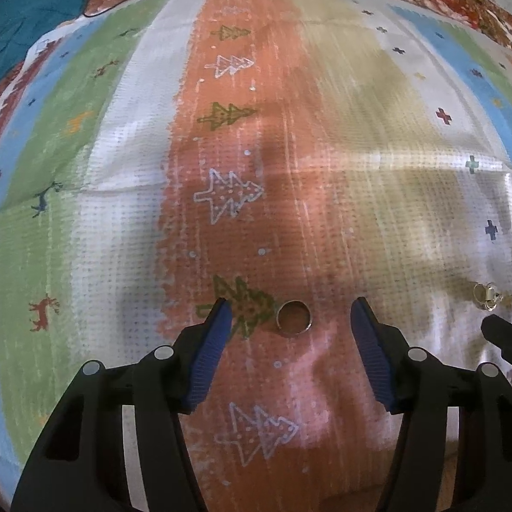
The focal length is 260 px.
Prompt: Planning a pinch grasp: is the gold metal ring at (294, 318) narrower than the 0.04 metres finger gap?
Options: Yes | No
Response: Yes

